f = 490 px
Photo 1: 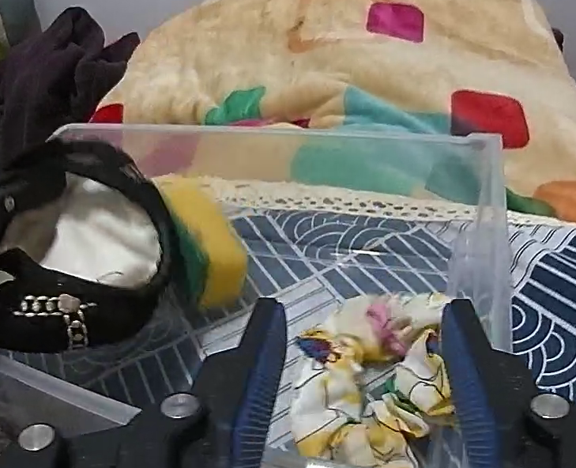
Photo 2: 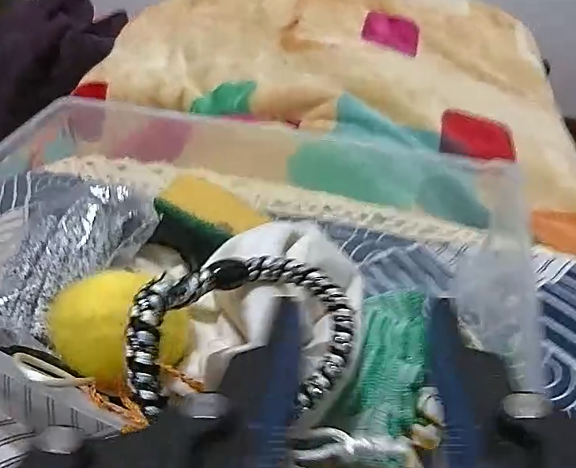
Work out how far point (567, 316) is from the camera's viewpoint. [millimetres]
Somewhere near 218 millimeters.
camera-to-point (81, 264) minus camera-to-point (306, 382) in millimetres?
Depth difference is 64 millimeters.
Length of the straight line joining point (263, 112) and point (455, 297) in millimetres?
~359 millimeters
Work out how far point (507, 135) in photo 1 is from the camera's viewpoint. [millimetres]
458 millimeters from the camera.
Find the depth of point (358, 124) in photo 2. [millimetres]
Somewhere near 477 millimeters.
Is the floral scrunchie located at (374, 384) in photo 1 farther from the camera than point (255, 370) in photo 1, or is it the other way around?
The floral scrunchie located at (374, 384) in photo 1.
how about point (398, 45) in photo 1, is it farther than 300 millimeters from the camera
Yes
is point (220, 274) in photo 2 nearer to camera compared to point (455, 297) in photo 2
Yes
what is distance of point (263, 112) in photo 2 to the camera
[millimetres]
It's roughly 539 millimeters from the lens.
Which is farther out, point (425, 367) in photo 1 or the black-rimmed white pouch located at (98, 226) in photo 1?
That's the black-rimmed white pouch located at (98, 226) in photo 1.
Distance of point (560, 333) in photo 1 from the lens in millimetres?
198 millimeters from the camera.
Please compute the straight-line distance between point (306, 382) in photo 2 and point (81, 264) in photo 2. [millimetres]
Best guess: 110 millimeters.
